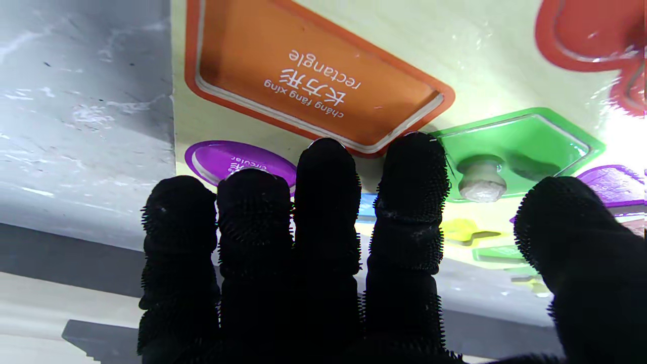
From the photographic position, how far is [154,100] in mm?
89

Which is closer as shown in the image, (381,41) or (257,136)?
(381,41)

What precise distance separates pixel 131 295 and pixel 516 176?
0.467m

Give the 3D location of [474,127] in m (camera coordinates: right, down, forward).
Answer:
(0.043, -0.016, 0.076)

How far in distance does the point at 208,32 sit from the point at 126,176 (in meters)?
0.126

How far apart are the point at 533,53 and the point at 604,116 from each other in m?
0.032

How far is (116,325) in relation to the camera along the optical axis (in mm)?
369

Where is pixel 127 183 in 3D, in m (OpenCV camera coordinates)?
(-0.112, -0.001, 0.161)

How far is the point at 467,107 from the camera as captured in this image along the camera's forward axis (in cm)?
7.0

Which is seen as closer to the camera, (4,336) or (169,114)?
(169,114)

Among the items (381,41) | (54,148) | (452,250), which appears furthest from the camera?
(452,250)

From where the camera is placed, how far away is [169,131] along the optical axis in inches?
4.13

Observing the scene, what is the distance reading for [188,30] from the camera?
0.199 feet

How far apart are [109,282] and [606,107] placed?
1.637 ft

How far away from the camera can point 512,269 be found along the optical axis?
0.223 meters

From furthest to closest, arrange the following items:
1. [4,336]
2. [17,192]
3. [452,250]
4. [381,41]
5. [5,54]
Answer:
1. [4,336]
2. [17,192]
3. [452,250]
4. [5,54]
5. [381,41]

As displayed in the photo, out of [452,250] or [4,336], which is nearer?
[452,250]

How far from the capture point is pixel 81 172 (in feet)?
0.508

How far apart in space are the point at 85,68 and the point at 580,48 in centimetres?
12.2

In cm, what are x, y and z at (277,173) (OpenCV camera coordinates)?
(-1.8, -0.5, 11.5)

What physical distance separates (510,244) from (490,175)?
0.333 feet

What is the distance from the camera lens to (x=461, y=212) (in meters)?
0.129

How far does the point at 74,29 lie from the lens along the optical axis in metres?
0.068
